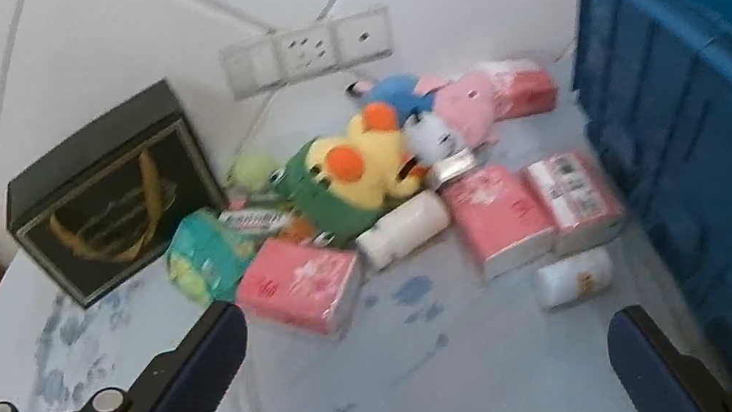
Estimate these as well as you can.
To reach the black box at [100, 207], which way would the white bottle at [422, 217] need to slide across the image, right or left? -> left
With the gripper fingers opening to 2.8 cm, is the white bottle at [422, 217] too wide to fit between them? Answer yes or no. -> yes
